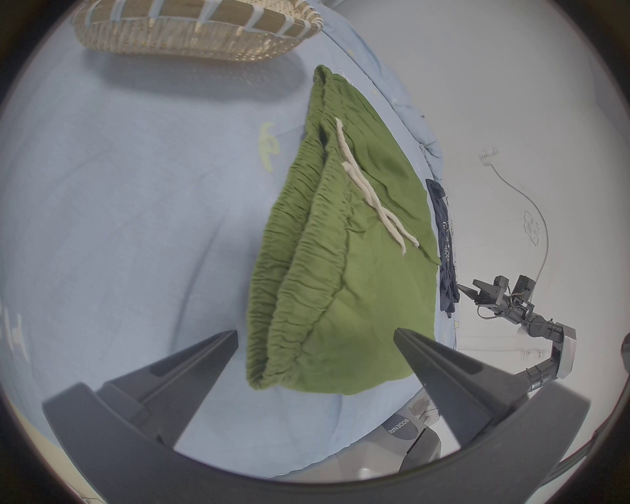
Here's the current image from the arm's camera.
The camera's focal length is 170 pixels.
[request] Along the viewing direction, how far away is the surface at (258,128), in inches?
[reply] ~4.6 inches
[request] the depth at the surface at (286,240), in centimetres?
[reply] ~10.6 centimetres
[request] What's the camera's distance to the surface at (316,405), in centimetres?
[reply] ~11.5 centimetres
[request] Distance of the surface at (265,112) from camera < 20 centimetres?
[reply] yes
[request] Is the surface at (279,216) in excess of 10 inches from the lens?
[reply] no
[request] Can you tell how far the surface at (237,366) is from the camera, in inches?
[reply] ~3.3 inches
